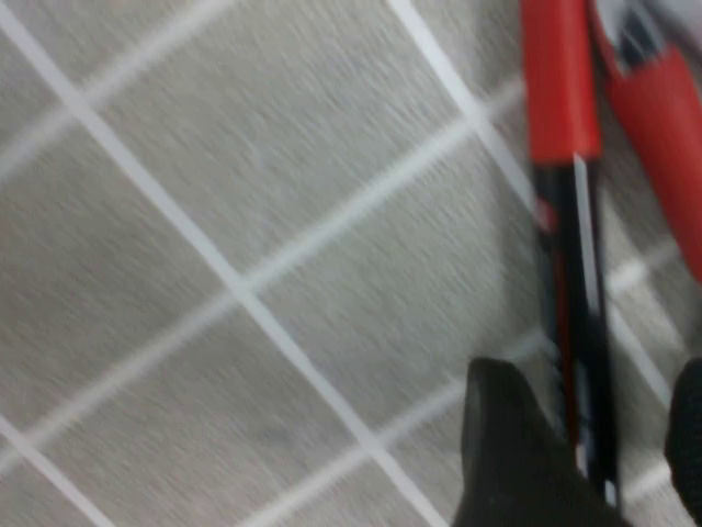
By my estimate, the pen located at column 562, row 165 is 10.1 cm from the camera.
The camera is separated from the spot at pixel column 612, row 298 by 11.3 cm.
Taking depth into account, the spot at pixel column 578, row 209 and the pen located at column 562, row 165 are 0.7 cm apart.
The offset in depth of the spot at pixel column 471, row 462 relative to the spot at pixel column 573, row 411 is -3.2 cm.
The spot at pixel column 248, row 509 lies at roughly 12.1 cm from the camera.
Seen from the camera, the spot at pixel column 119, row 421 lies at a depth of 11.6 cm.
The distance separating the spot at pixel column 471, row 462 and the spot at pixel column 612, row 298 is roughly 4.8 cm.
